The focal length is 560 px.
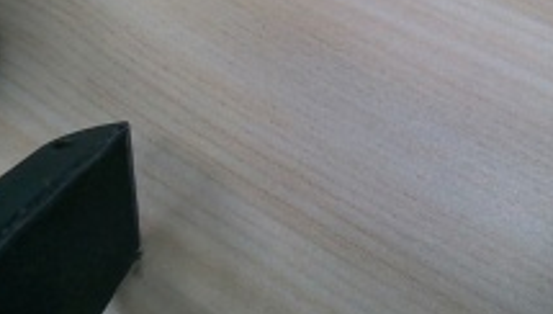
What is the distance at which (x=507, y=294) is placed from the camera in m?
0.097

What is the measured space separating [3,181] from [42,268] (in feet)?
0.040

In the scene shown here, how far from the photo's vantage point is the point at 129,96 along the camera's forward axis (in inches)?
4.70

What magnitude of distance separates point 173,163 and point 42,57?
40 mm

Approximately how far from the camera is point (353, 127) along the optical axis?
0.111 m

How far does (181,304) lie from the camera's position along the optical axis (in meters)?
0.104

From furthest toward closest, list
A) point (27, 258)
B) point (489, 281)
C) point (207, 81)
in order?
point (207, 81) > point (489, 281) > point (27, 258)

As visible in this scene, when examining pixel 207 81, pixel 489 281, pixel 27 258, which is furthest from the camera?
pixel 207 81

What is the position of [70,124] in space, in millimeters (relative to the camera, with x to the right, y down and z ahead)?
(-41, -7, 119)

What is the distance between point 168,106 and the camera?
0.117 metres

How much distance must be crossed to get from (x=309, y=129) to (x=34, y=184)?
2.17 inches

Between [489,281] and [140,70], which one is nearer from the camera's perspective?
[489,281]

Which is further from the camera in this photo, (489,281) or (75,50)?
(75,50)

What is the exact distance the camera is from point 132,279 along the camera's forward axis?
0.349 ft

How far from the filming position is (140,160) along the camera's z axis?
0.375 feet

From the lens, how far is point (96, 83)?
0.121 meters

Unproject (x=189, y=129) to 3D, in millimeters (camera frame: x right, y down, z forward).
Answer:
(-17, -6, 115)

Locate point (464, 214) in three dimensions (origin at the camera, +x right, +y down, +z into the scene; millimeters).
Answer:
(35, 11, 103)

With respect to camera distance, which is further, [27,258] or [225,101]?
[225,101]

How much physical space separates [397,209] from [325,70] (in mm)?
33

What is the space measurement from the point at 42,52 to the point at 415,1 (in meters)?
0.082

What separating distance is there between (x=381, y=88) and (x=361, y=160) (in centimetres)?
1.6

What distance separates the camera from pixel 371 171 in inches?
4.23
